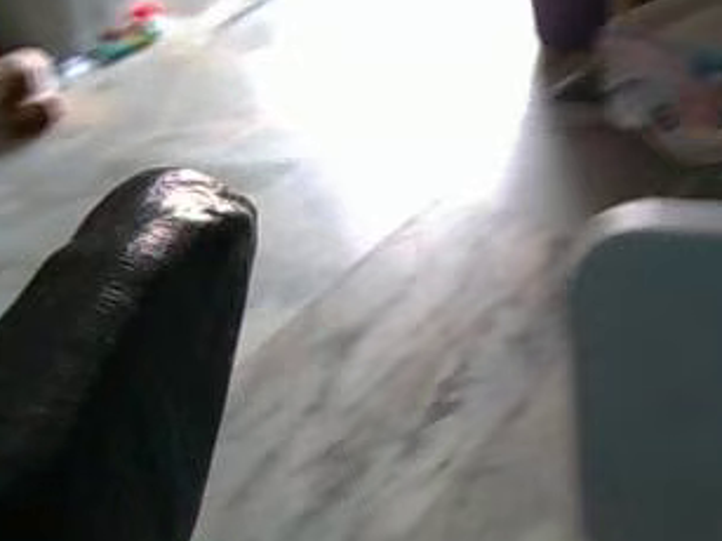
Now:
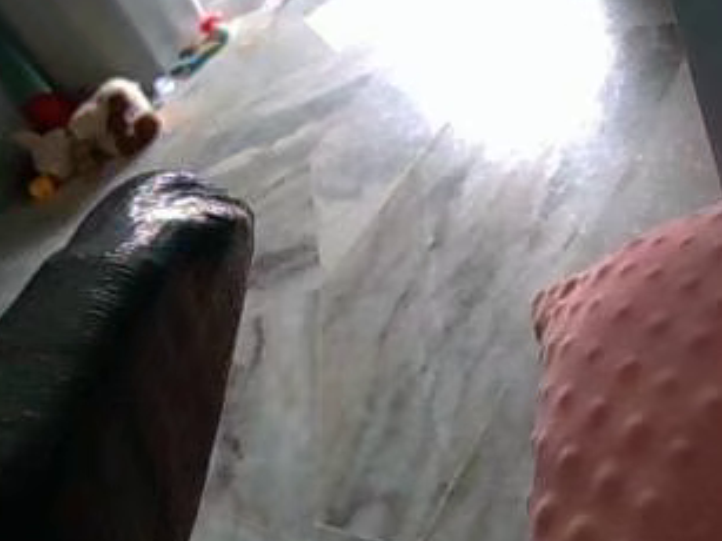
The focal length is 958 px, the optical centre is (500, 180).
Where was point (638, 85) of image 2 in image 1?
[549, 309]
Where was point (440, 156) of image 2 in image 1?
[344, 300]
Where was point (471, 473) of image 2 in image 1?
out of view
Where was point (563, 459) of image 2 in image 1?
out of view
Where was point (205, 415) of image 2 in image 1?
on the gripper
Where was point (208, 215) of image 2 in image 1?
on the gripper
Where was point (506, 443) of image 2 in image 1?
out of view
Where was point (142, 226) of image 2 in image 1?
on the gripper
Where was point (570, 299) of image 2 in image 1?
out of view
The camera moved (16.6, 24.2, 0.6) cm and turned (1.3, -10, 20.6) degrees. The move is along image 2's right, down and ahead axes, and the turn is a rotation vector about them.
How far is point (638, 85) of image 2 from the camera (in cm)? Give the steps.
In image 1: (549, 309)
Lens distortion: small
With the camera's turn undone = (549, 309) rotated by (-1.3, 10, -20.6) degrees = (765, 278)
Parallax in y = 278 - 85 = 193 px
Pixels from centre = 278 - 180 = 98 px
Depth = (focal length * move down - pixels from centre * move ahead) / parallax = (958 * 24.2 - 98 * 0.6) / 193 = (23183.6 - 58.8) / 193 = 23124.8 / 193 = 119.8 cm
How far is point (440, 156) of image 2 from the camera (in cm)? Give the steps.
In image 1: (344, 300)
Lens distortion: small
With the camera's turn undone = (344, 300) rotated by (-1.3, 10, -20.6) degrees = (564, 338)
Parallax in y = 338 - 156 = 182 px
Pixels from centre = 338 - 180 = 158 px
Depth = (focal length * move down - pixels from centre * move ahead) / parallax = (958 * 24.2 - 158 * 0.6) / 182 = (23183.6 - 94.8) / 182 = 23088.8 / 182 = 126.9 cm
